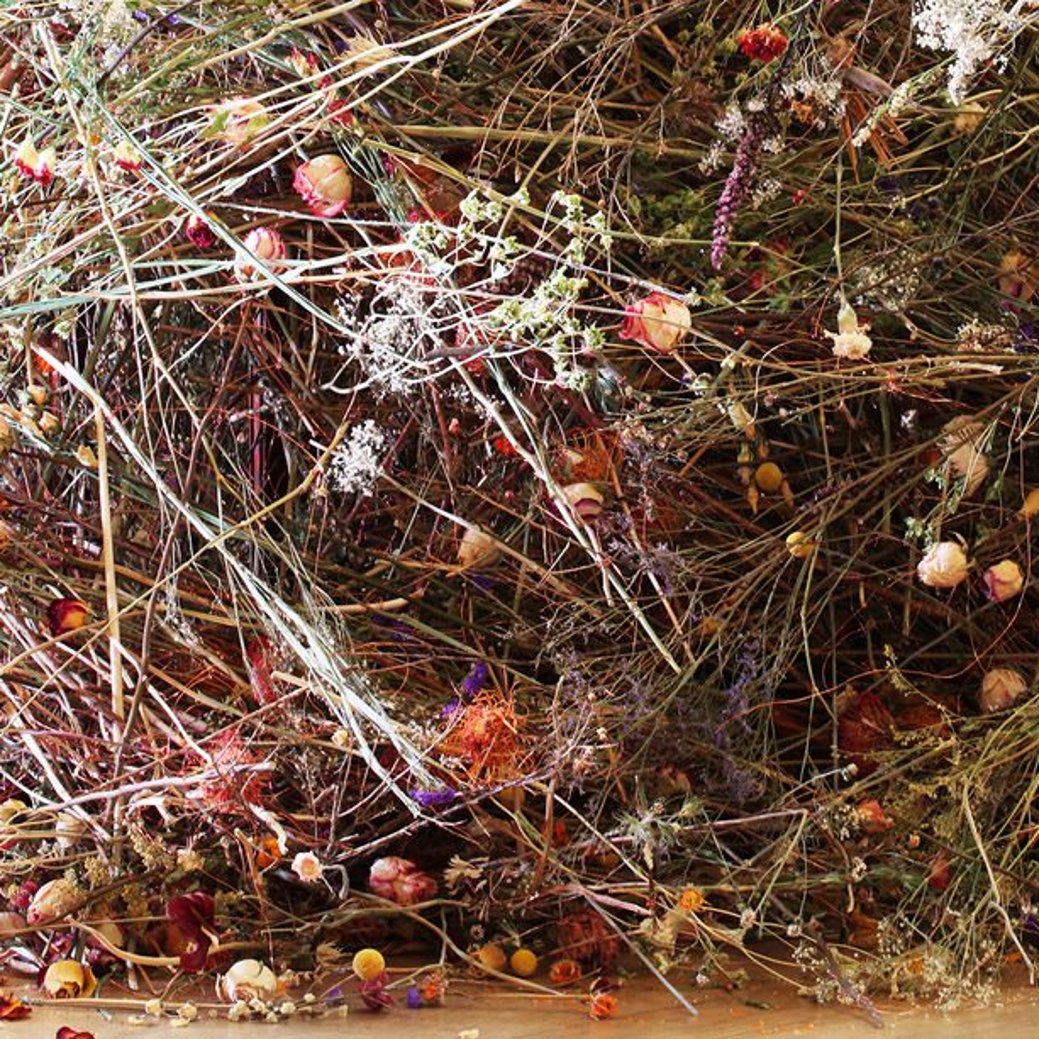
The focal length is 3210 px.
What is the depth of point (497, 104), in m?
2.219
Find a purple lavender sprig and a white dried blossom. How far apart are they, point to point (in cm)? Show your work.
Purple lavender sprig: pixel (738, 182), depth: about 211.7 cm
White dried blossom: pixel (973, 11), depth: about 208.1 cm
Difference in the image plane: about 18.9 cm
Depth difference = 211.7 - 208.1 = 3.6 cm
Distance = sqrt(difference in the image plane^2 + depth difference^2) = sqrt(18.9^2 + 3.6^2) = 19.2 cm
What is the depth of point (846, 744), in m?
2.229
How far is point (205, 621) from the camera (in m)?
2.206
